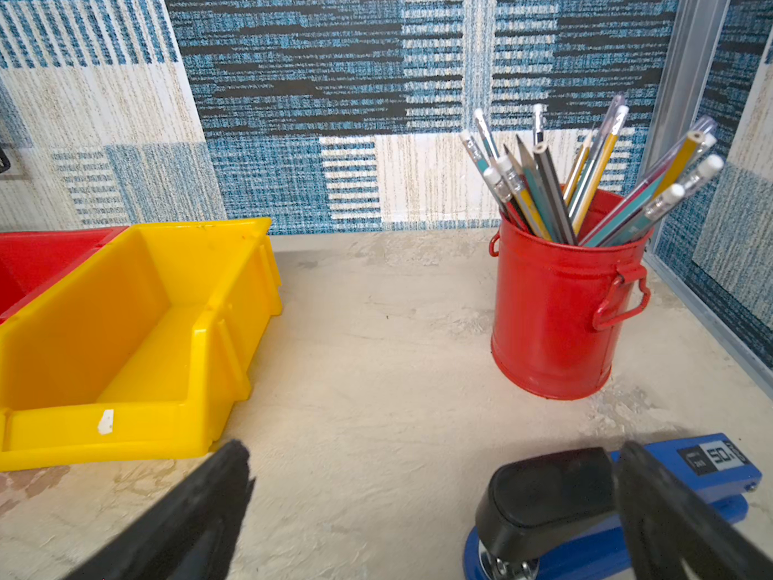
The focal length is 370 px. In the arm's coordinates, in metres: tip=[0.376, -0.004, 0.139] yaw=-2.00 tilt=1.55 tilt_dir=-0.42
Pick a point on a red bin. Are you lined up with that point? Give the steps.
Red bin: pixel (561, 311)
Spot straight below the gripper: below the image
Offset right in the image ≈ 0.080 m
Offset up in the image ≈ 0.127 m
Image right, in the arm's axes = (cos(yaw), sin(yaw)) = (cos(-2.00), sin(-2.00)) = (-0.416, -0.909)
Image up, in the arm's axes = (-sin(yaw), cos(yaw)) = (0.909, -0.416)
Move = offset right × image right + offset up × image up = 0.080 × (-0.416, -0.909) + 0.127 × (0.909, -0.416) = (0.082, -0.126) m
Target = tip + move = (0.376, -0.004) + (0.082, -0.126) = (0.458, -0.130) m
Length of the move = √(0.082² + (-0.126)²) = 0.150 m
Lined up (within 0.02 m)? 0.150 ≥ 0.02, so no
